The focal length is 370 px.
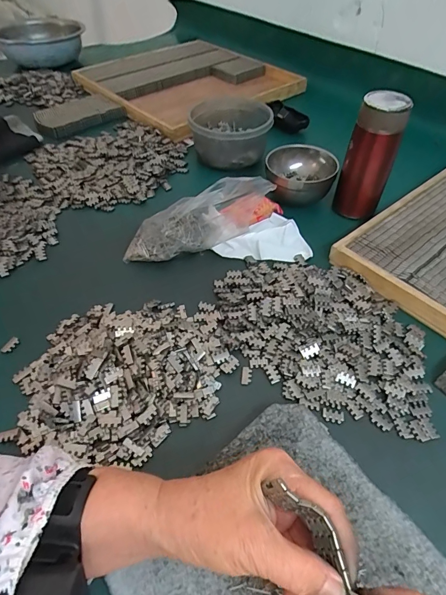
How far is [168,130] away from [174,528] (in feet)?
2.205

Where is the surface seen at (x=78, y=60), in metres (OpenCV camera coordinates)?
(-0.442, -0.727, 1.128)

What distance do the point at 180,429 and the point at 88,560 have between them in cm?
12.7

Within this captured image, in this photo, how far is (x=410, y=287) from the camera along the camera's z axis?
1.414ft

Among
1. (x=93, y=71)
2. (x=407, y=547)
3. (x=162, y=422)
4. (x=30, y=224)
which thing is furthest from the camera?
(x=93, y=71)

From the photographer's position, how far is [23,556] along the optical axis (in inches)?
8.33

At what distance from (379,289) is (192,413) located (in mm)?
272

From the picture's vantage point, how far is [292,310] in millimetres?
408

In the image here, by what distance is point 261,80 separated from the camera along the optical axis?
3.024 ft

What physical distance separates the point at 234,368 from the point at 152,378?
0.278 feet

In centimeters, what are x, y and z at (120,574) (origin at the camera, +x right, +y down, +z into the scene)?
(-7.4, 19.9, 26.5)

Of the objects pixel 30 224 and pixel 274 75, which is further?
pixel 274 75

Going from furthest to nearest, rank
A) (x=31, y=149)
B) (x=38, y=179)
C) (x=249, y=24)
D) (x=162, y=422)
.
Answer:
(x=249, y=24) → (x=31, y=149) → (x=38, y=179) → (x=162, y=422)

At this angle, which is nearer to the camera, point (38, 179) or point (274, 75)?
point (38, 179)

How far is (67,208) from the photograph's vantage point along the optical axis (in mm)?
589

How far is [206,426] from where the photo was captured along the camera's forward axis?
0.351 m

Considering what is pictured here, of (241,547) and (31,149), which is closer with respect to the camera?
(241,547)

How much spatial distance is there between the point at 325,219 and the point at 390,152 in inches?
5.07

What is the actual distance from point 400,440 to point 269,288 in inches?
8.09

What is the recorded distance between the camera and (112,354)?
14.53 inches

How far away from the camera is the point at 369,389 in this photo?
1.212 feet

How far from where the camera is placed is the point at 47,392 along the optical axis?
1.170 ft

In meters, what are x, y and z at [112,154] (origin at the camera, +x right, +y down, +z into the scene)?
(-0.207, -0.267, 0.689)
